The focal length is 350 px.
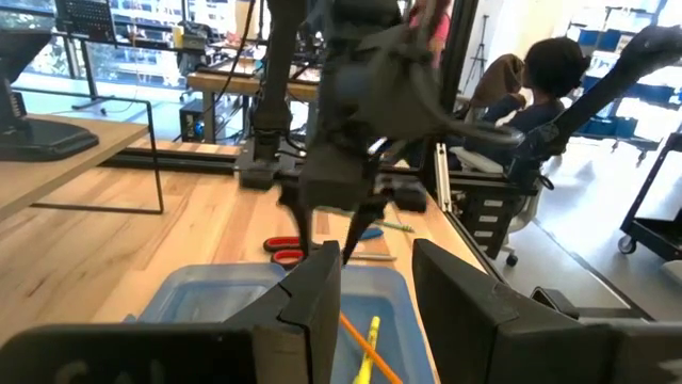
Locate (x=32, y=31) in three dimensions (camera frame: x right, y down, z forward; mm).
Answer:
(-309, -162, 339)

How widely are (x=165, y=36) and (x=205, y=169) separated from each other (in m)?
3.584

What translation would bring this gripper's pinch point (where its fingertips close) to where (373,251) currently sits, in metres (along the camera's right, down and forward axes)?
(0.035, 0.068, 0.432)

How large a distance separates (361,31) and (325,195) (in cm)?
14.4

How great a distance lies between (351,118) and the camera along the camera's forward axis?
0.288 m

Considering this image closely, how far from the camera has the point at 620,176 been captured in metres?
3.949

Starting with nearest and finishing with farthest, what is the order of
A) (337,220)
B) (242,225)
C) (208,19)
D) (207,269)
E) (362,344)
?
(362,344), (207,269), (242,225), (337,220), (208,19)

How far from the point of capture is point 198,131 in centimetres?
241.3

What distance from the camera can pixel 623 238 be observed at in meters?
2.459

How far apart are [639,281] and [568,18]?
2812 millimetres

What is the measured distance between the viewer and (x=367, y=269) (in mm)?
444

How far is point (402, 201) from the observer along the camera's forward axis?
1.111 feet

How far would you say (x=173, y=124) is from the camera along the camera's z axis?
3.263m

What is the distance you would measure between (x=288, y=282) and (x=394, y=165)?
0.828 m

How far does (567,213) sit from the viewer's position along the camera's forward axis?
2903mm

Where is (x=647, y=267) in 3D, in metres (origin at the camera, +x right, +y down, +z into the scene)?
(1.999, 0.473, 2.252)

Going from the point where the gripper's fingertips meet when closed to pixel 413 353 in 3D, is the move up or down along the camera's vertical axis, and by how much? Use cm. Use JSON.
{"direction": "down", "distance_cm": 14.6}

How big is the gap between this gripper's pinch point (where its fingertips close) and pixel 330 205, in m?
0.190

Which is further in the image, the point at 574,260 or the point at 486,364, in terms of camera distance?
the point at 574,260

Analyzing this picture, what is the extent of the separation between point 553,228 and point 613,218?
78.2 cm

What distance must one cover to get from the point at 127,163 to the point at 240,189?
0.246 metres

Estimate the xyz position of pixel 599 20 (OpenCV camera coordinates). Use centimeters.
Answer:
(271.2, -185.5, 362.9)

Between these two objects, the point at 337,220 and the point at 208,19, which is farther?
the point at 208,19

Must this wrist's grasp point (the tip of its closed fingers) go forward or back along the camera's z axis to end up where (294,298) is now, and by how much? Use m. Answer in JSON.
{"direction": "back", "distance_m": 0.041}

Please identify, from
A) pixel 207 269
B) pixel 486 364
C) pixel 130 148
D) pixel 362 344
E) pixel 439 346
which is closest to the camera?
pixel 486 364

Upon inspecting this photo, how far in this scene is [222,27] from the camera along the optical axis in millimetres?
3500
